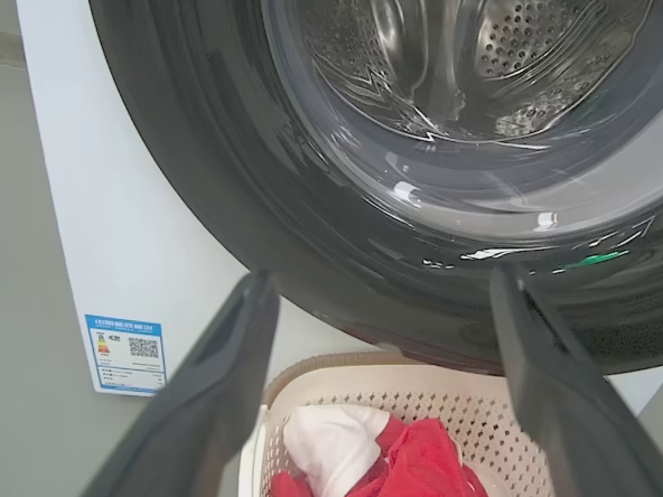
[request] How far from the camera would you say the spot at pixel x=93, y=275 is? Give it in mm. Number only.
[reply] 471
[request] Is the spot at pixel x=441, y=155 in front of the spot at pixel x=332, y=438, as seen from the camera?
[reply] Yes
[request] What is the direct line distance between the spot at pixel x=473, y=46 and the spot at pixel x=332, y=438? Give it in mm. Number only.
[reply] 327
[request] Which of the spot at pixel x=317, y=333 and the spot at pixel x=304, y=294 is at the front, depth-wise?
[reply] spot at pixel x=304, y=294
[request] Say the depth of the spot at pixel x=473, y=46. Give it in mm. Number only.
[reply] 355
